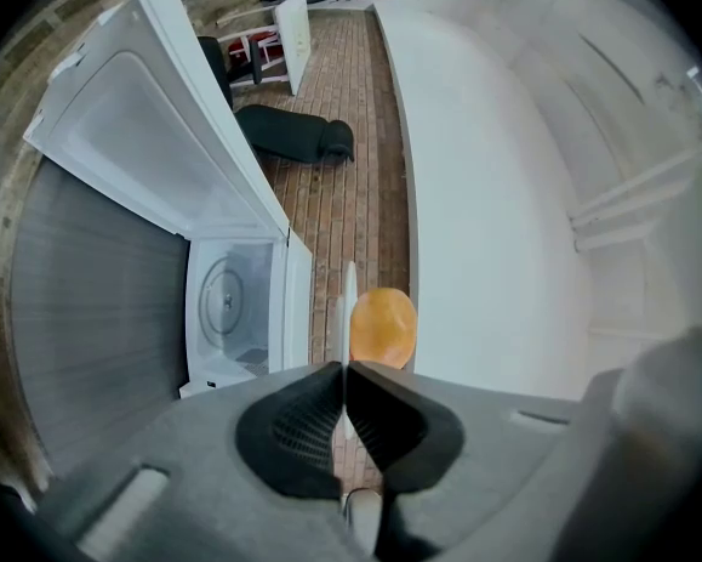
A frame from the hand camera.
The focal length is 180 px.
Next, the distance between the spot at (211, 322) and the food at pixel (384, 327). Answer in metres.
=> Around 0.435 metres.
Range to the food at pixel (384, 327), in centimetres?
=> Around 13.7 centimetres.
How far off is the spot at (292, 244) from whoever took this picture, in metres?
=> Around 0.361 metres.
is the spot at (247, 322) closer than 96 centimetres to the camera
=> Yes.
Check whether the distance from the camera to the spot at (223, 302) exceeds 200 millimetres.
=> Yes.
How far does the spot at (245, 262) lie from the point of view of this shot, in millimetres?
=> Around 525 millimetres.
